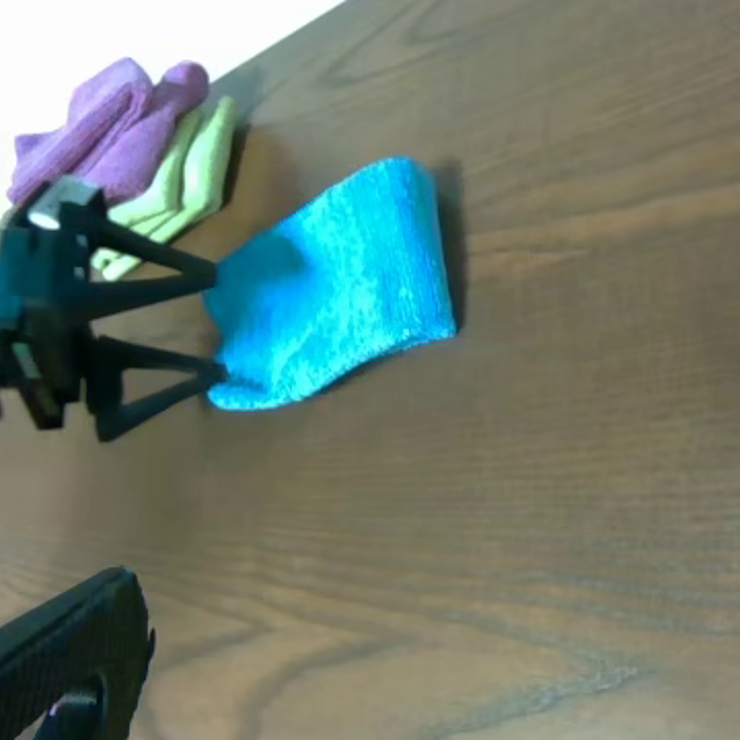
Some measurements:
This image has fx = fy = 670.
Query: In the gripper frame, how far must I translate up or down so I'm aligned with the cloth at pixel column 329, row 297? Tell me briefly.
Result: It's 47 millimeters down in the gripper's frame.
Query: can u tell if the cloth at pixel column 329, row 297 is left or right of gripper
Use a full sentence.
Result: To line up with the cloth at pixel column 329, row 297, the gripper must shift left.
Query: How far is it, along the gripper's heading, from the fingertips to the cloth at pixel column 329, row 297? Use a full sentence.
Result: Moving straight along its axis, the tool tip reaches the level of the cloth at pixel column 329, row 297 after 280 millimeters.
